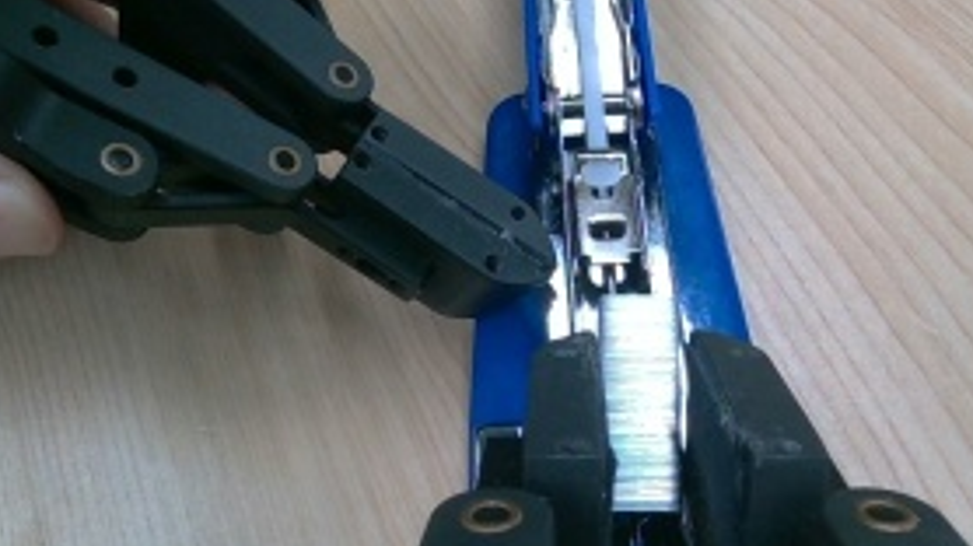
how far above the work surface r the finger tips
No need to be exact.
42mm
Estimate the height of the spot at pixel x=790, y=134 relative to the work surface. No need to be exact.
0mm
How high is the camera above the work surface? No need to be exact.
147mm
